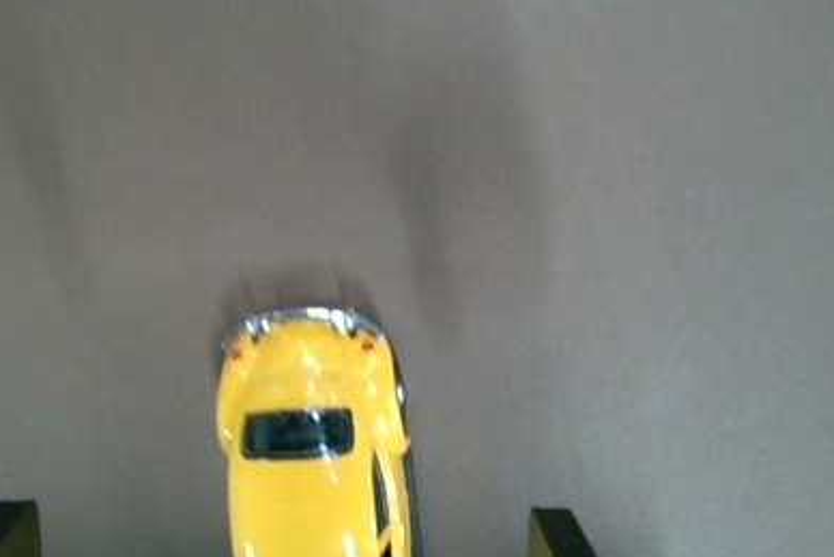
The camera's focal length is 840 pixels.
Gripper needs to face the yellow beetle car at pixel x=314, y=534. What's the shift across and up/down? 0.4 centimetres right, 1.2 centimetres down
What distance along the pointing axis separates the jaws from the yellow beetle car at pixel x=314, y=534? 1.9 centimetres
